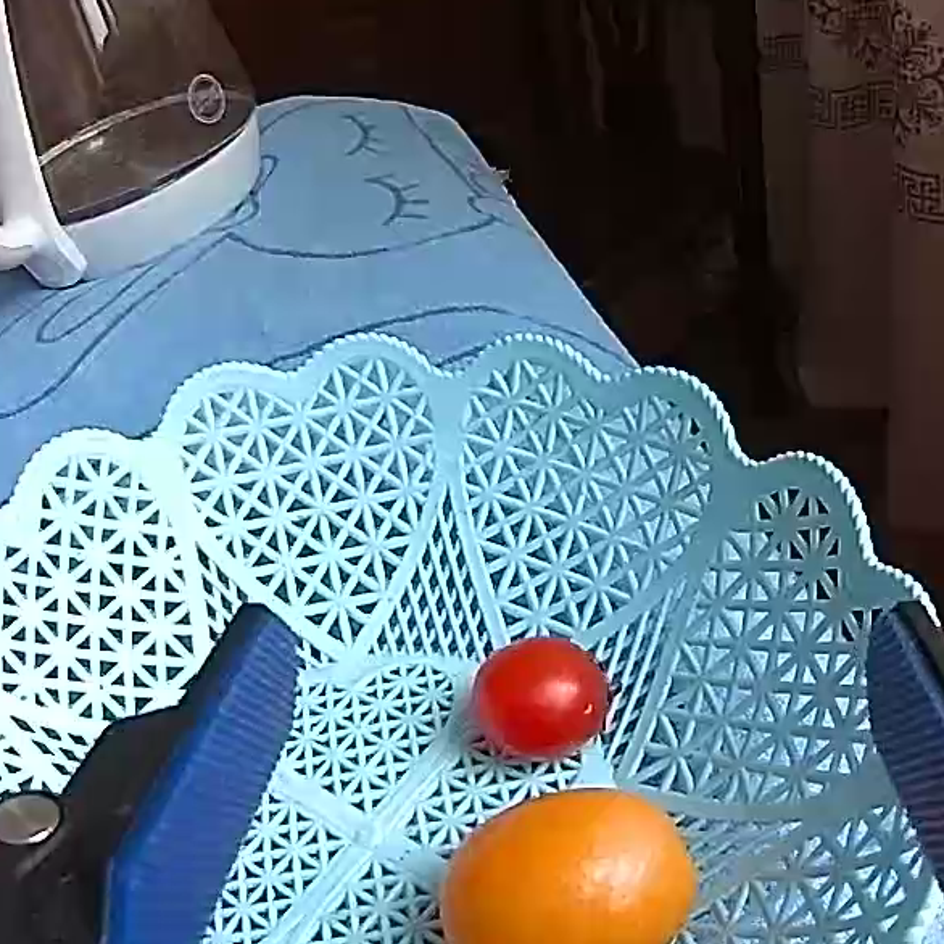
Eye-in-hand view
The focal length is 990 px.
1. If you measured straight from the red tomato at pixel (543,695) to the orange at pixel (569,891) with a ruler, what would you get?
Approximately 5.2 centimeters
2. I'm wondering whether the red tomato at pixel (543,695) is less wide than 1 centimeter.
No
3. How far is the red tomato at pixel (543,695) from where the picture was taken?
Approximately 19.1 centimeters
